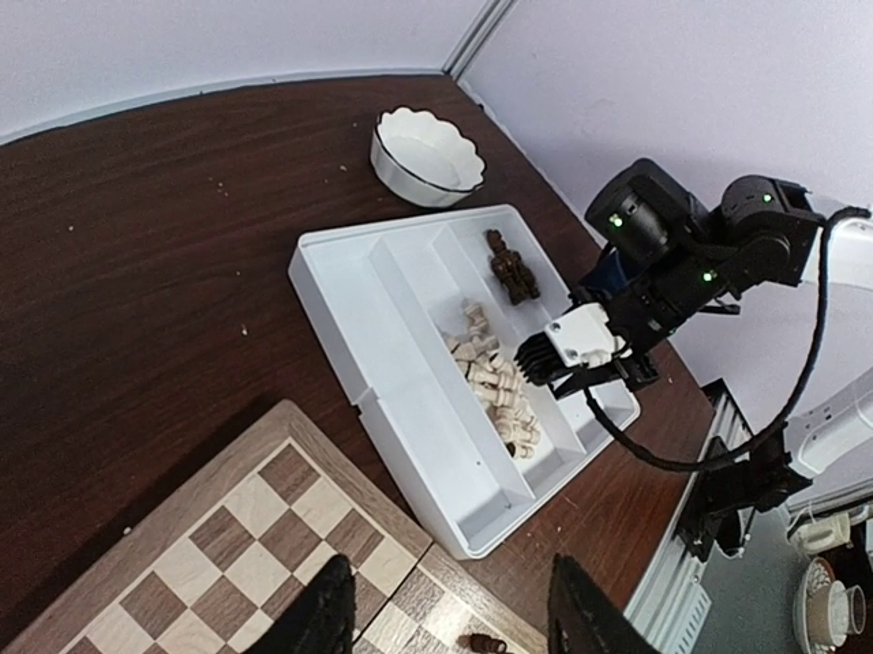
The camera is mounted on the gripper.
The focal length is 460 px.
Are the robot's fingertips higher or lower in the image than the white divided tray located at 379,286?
lower
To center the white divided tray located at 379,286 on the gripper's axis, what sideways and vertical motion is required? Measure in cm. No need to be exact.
left by 7 centimetres, down by 4 centimetres
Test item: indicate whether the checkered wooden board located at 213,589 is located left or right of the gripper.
left
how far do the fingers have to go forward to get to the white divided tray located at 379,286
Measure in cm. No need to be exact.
33 centimetres
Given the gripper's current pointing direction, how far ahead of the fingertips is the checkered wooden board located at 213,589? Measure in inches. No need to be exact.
3 inches
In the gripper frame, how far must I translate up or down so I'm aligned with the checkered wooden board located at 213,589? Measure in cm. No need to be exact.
down by 13 centimetres
